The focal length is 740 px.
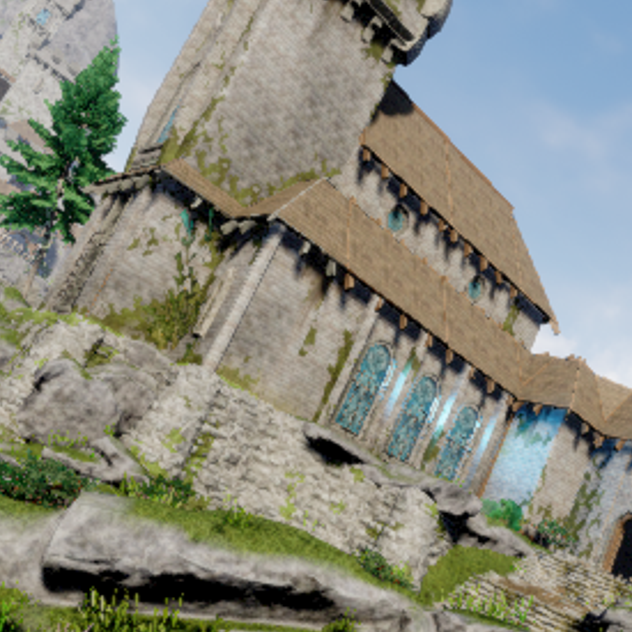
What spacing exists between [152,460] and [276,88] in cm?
1516

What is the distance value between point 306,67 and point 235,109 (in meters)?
3.72

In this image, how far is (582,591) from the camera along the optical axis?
24473 millimetres

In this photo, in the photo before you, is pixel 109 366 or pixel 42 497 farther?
pixel 109 366

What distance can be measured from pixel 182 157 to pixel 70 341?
7694 millimetres

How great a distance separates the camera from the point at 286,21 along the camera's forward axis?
29852 mm

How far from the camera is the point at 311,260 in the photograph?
27330 mm

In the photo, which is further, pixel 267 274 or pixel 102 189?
pixel 102 189

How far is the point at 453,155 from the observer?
3855 centimetres

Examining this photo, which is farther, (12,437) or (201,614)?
(12,437)

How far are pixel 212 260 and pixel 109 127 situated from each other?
11.7 meters

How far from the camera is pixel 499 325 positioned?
35847 mm

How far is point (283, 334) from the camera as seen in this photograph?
88.0 feet

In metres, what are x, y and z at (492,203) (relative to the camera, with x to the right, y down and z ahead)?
(9.74, -6.06, 39.79)

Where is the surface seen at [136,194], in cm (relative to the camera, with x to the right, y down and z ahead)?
(-624, -426, 2843)

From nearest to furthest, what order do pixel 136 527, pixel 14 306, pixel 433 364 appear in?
pixel 136 527, pixel 433 364, pixel 14 306

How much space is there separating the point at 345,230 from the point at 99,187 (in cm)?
1000

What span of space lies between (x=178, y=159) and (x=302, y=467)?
11.7 metres

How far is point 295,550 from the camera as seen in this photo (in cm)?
1443

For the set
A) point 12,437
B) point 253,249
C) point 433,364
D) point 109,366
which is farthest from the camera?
point 433,364

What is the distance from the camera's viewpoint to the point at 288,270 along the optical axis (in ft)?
88.0

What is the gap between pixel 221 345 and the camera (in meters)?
25.3

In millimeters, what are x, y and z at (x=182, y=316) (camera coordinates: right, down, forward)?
(-4634, 108, 27714)
